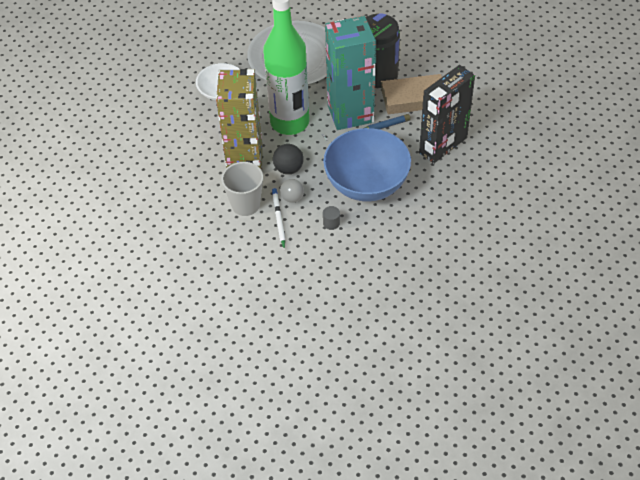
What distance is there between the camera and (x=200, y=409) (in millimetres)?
1633

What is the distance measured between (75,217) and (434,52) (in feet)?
2.58

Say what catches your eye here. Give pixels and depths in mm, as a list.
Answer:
- bottle [286,73]: 1849 mm
- cup [243,187]: 1877 mm

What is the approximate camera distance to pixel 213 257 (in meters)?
1.81

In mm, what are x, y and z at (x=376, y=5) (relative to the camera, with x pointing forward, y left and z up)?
(2193, -119, 494)

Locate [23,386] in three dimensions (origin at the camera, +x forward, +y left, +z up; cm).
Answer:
(166.6, 47.5, -23.5)

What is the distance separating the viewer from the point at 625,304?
68.08 inches

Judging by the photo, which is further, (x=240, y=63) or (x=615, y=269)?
(x=240, y=63)

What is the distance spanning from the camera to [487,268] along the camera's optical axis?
1.78 metres

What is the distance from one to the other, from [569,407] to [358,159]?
0.60m

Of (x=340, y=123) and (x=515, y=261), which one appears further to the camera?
(x=340, y=123)

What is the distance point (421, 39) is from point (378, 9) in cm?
12.7

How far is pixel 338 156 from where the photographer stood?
6.243 feet

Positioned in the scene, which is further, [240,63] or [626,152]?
[240,63]

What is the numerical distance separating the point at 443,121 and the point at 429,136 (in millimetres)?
45

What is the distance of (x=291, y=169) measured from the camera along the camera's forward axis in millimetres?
1884

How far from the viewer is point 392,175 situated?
1.90 meters

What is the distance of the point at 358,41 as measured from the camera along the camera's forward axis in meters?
1.82
